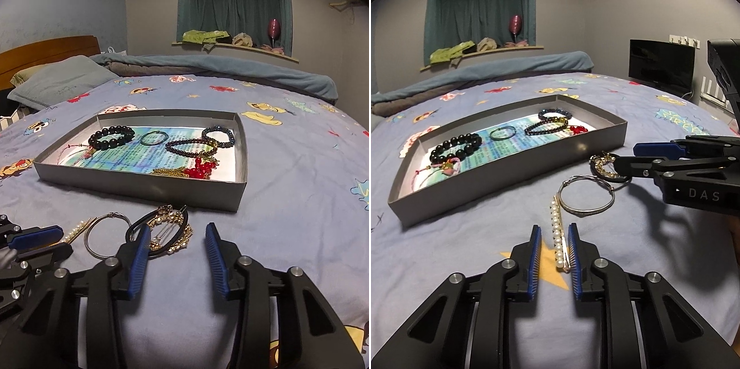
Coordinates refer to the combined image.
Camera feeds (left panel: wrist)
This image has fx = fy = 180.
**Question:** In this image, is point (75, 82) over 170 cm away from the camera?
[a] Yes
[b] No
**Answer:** b

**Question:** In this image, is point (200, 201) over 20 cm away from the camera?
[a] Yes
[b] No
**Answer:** b

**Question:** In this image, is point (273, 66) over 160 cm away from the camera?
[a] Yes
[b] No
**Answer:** b

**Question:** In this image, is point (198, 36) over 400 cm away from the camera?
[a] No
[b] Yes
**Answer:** a

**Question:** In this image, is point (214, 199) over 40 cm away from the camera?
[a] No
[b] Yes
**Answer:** a

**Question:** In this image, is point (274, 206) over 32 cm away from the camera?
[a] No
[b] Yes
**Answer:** a

